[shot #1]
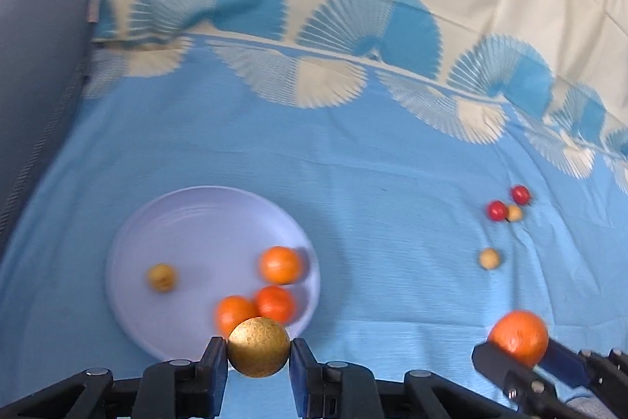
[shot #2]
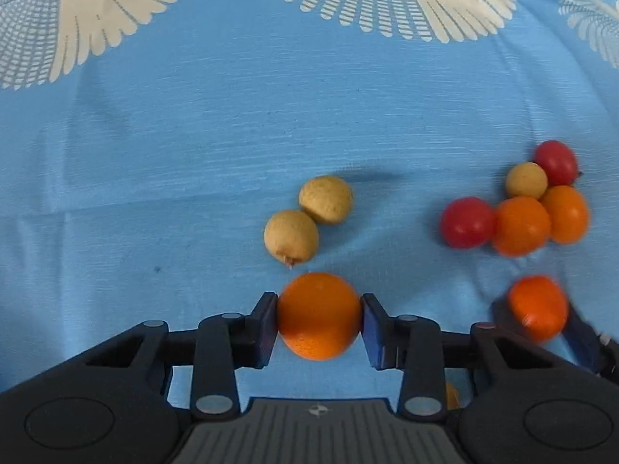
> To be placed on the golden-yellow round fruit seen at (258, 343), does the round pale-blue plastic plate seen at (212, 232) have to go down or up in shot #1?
down
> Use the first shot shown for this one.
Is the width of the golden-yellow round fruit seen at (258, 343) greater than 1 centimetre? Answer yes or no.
yes
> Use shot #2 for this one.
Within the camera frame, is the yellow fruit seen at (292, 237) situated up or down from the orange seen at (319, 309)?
up
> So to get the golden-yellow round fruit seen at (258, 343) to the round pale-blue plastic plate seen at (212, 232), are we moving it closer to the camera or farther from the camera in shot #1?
farther
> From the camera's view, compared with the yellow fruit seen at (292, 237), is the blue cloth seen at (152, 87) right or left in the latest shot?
left
